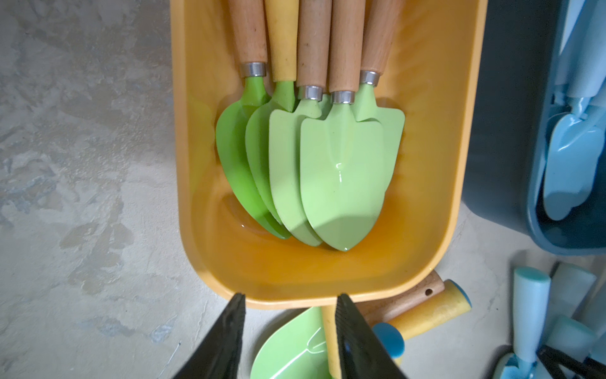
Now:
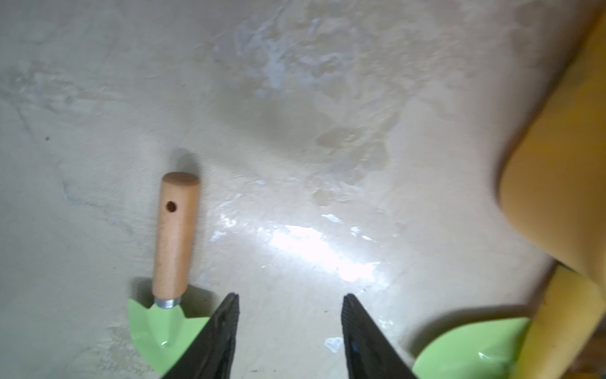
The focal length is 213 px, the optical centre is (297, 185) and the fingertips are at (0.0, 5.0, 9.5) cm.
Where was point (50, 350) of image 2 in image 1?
out of view
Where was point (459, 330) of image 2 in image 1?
[278, 331]
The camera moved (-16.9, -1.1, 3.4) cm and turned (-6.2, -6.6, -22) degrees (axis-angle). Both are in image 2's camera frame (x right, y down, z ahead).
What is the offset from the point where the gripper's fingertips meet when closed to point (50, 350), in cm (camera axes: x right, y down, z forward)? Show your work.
Match in image 1: out of view, so can't triangulate
Depth ≈ 18.9 cm
Right of the camera ≈ -22.1 cm
Down from the camera ≈ 13.8 cm
From the fingertips = (right, down, depth) - fingertips = (-22.1, 13.8, 18.9) - (0.0, 5.0, 9.5) = (-22.1, 8.8, 9.4) cm
Is that point where the fingertips would close? no
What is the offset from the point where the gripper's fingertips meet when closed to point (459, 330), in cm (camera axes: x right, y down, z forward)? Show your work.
Match in image 1: (278, 331)
Lens distortion: small
Corrected for the turn = (278, 331) rotated by (6.2, 6.6, 22) degrees = (257, 286)
Shift in x = 257 - 459 = -202 px
Pixels from centre = 257 - 297 = -40 px
Depth = (focal length · move right - pixels from centre · move ahead) / shift = (213 · (-16.9) - (-40) · 3.4) / (-202) = (-3599.7 - (-136)) / (-202) = -3463.7 / (-202) = 17.1 cm
Right of the camera ≈ 13.1 cm
Down from the camera ≈ 10.9 cm
From the fingertips = (right, down, depth) - fingertips = (13.1, 10.9, 17.1) - (0.0, 5.0, 9.5) = (13.1, 5.9, 7.6) cm
Is that point where the fingertips would close? no
